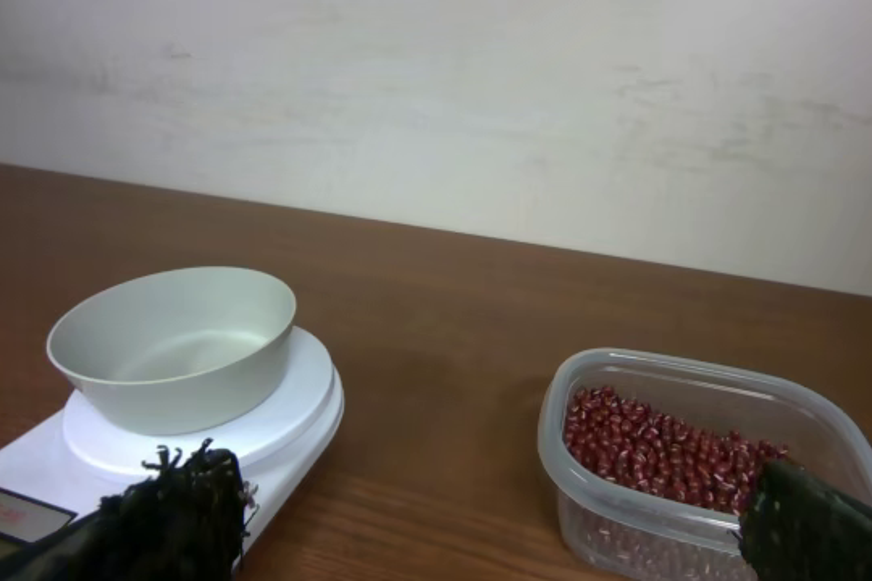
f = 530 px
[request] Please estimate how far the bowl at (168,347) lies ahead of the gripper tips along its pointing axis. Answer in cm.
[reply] Approximately 21 centimeters.
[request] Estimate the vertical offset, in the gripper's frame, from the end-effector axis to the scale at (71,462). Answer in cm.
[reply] Down 13 centimeters.
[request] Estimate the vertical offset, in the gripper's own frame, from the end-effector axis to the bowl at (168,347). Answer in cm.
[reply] Down 10 centimeters.
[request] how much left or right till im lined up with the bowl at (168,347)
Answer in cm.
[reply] Left 22 centimeters.
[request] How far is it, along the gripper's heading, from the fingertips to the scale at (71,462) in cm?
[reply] Approximately 14 centimeters.
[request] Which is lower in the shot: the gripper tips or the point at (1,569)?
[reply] The point at (1,569).
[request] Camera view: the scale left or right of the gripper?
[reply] Left.
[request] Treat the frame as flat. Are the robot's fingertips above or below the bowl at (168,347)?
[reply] Below.
